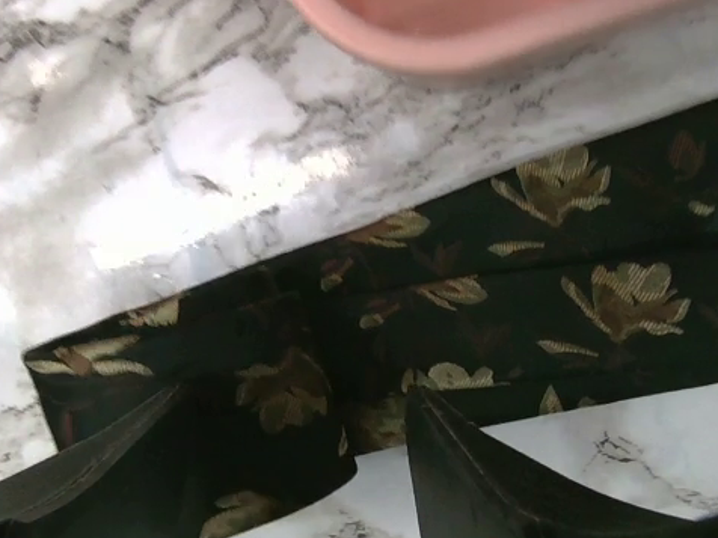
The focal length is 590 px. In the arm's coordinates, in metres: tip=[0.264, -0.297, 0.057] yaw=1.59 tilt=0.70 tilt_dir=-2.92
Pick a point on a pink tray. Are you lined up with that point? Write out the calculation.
Pink tray: at (418, 17)
Spot straight below the gripper: (301, 392)
Offset right in the picture ≈ 0.028 m
Offset up in the picture ≈ 0.100 m
Picture right, in the arm's axes = (cos(yaw), sin(yaw)) = (cos(1.59), sin(1.59)) = (-0.019, 1.000)
Picture up, in the arm's axes = (-sin(yaw), cos(yaw)) = (-1.000, -0.019)
Move = offset right × picture right + offset up × picture up = 0.028 × (-0.019, 1.000) + 0.100 × (-1.000, -0.019) = (-0.101, 0.026) m
Target = tip + move = (0.264, -0.297) + (-0.101, 0.026) = (0.163, -0.271) m
Length of the move = √((-0.101)² + 0.026²) = 0.104 m
Lined up (within 0.02 m)? 0.104 ≥ 0.02, so no
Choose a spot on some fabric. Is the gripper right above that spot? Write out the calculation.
Fabric: at (620, 267)
Spot straight below the gripper: (301, 392)
Offset right in the picture ≈ 0.085 m
Offset up in the picture ≈ 0.031 m
Picture right, in the arm's axes = (cos(yaw), sin(yaw)) = (cos(1.59), sin(1.59)) = (-0.019, 1.000)
Picture up, in the arm's axes = (-sin(yaw), cos(yaw)) = (-1.000, -0.019)
Move = offset right × picture right + offset up × picture up = 0.085 × (-0.019, 1.000) + 0.031 × (-1.000, -0.019) = (-0.033, 0.084) m
Target = tip + move = (0.264, -0.297) + (-0.033, 0.084) = (0.231, -0.213) m
Length of the move = √((-0.033)² + 0.084²) = 0.090 m
Lined up (within 0.02 m)? 0.090 ≥ 0.02, so no
